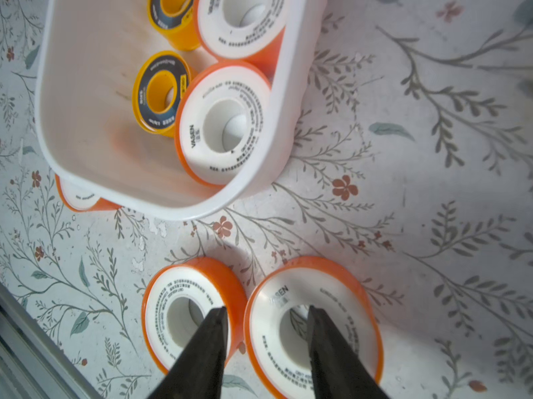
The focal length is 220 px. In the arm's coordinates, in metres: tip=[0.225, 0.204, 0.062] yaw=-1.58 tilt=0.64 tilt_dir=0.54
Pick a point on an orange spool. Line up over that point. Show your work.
Orange spool: pixel (277, 300)
Spot straight below the gripper: (285, 300)
Gap right in the picture ≈ -0.005 m
Gap up in the picture ≈ -0.001 m
Picture right, in the arm's axes = (cos(yaw), sin(yaw)) = (cos(-1.58), sin(-1.58)) = (-0.009, -1.000)
Picture up, in the arm's axes = (-sin(yaw), cos(yaw)) = (1.000, -0.009)
Move = gap right × picture right + gap up × picture up = -0.005 × (-0.009, -1.000) + (-0.001) × (1.000, -0.009) = (-0.001, 0.005) m
Target = tip + move = (0.225, 0.204) + (-0.001, 0.005) = (0.224, 0.209) m
Distance to move = √((-0.001)² + 0.005²) = 0.005 m
Lined up before the move (within 0.02 m)? 0.005 < 0.02, so yes
